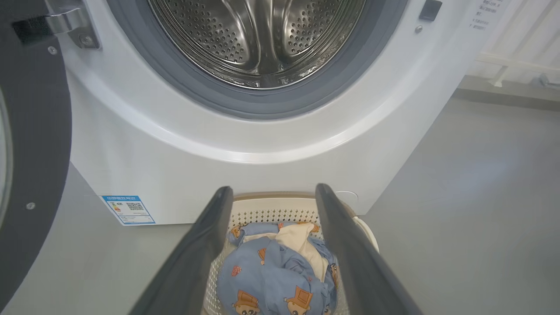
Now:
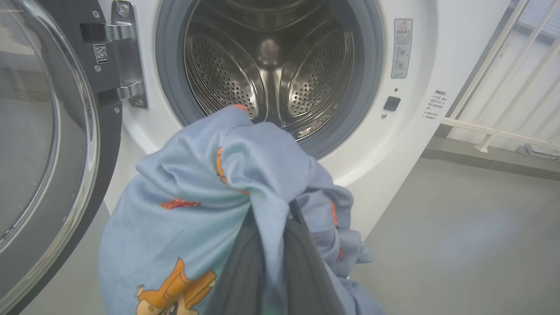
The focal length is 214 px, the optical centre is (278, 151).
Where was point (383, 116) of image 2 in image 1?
[417, 30]
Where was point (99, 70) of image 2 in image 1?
out of view
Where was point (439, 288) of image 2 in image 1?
[460, 229]
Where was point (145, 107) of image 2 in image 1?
[97, 47]
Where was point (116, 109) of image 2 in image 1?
[51, 49]
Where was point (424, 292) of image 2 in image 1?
[446, 235]
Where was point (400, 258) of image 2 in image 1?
[418, 203]
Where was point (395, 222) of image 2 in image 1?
[410, 167]
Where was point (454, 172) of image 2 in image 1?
[467, 110]
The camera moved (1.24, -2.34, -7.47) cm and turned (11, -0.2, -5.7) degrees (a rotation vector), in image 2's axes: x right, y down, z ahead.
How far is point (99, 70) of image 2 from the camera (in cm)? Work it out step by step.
Match in image 1: out of view, so can't triangulate
Depth by eye ≈ 23.8 cm
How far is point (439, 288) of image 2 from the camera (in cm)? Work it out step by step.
Match in image 1: (460, 229)
Lens distortion: too large to triangulate
Depth by eye ≈ 57.0 cm
